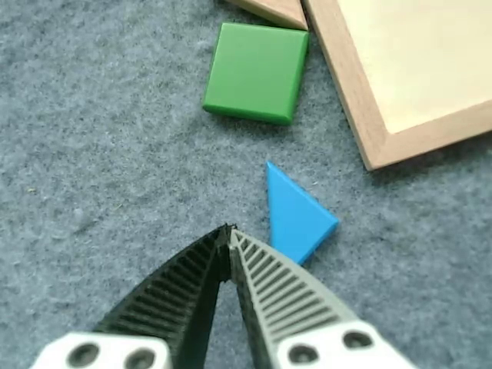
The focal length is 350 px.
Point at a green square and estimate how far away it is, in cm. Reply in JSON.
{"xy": [257, 71], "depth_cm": 13.2}
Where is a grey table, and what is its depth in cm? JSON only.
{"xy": [93, 154], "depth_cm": 15.2}
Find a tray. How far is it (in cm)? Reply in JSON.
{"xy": [354, 115], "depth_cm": 12.6}
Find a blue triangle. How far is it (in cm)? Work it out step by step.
Position in the image: (296, 216)
Edges: (271, 230), (304, 190)
Span in pixels = √((304 - 271)² + (230 - 190)²) = 52 px
Physical span ≈ 1.9 cm
Distance from the camera = focal length · physical span / span in pixels = 350 · 1.9 / 52 = 12.8 cm
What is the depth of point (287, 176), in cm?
13.7
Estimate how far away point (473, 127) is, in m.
0.12
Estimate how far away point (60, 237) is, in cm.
15.1
